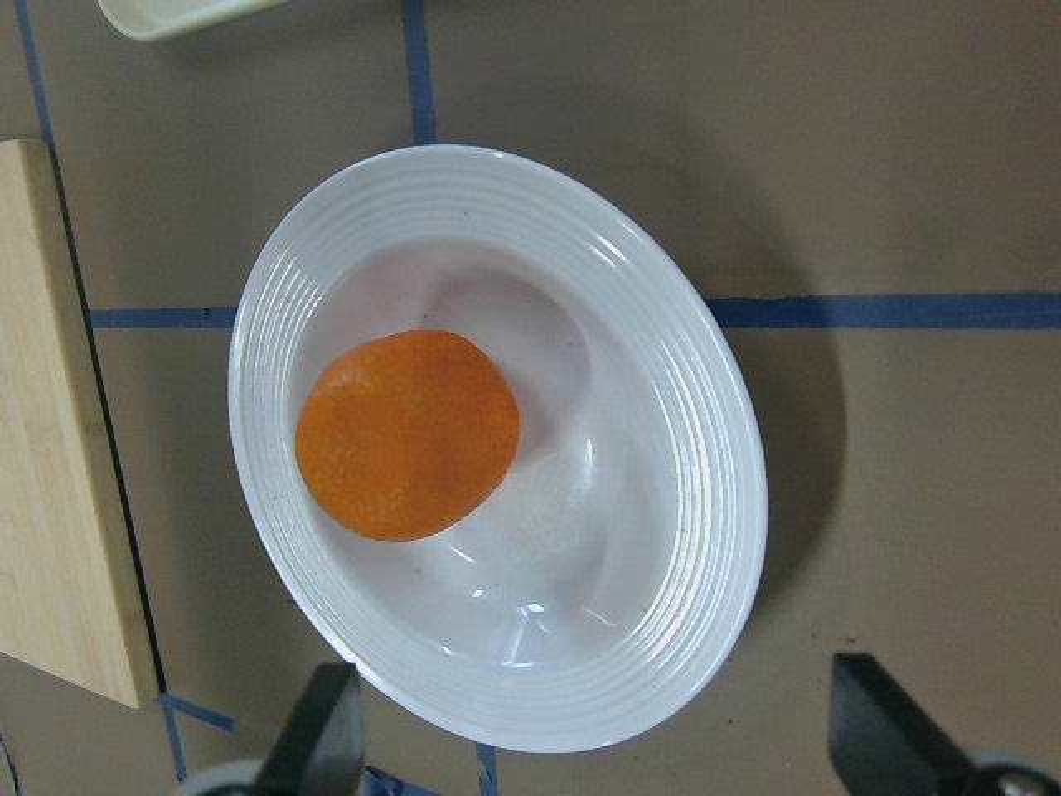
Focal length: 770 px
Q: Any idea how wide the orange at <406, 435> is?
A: 74 mm
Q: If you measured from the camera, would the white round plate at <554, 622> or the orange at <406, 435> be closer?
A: the orange
